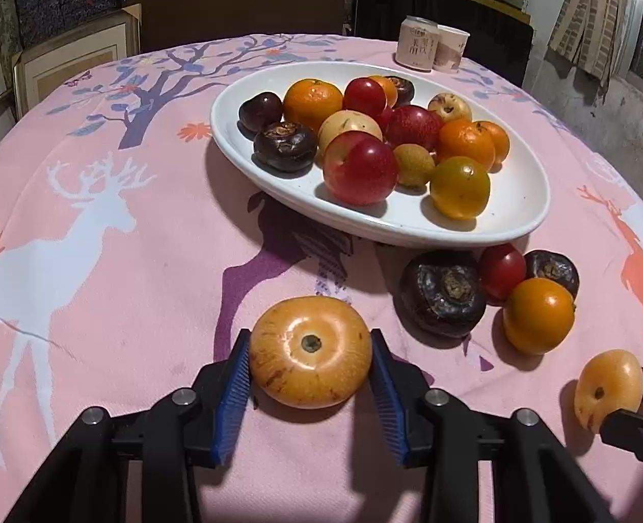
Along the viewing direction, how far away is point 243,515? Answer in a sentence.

It's about 82 mm away.

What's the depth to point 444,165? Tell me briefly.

Roughly 162 mm.

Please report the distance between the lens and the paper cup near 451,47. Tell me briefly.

Approximately 409 mm.

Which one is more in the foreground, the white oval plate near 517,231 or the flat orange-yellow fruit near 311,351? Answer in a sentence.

The closer one is the flat orange-yellow fruit.

